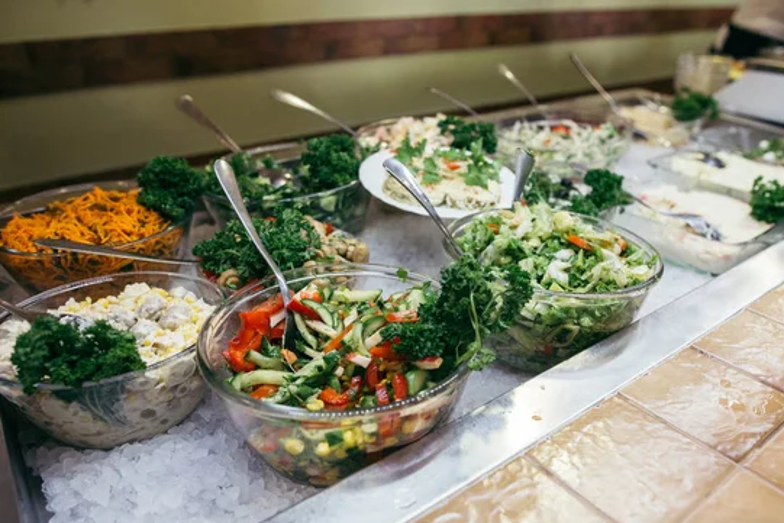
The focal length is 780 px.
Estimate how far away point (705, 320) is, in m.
0.88
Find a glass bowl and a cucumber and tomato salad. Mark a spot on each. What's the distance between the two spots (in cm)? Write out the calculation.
Glass bowl: at (322, 429), depth ≈ 64.7 cm
Cucumber and tomato salad: at (328, 349), depth ≈ 74.0 cm
Gap in the image plane ≈ 5.9 cm
Depth gap = 74.0 - 64.7 = 9.3 cm
Straight-line distance = sqrt(gap in the image plane^2 + depth gap^2) = sqrt(5.9^2 + 9.3^2) = 11.0 cm
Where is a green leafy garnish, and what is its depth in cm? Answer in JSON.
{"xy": [464, 313], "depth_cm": 70.2}
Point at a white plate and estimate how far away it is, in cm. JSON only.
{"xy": [380, 177], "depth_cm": 112.8}
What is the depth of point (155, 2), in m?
1.61
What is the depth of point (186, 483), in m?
0.70
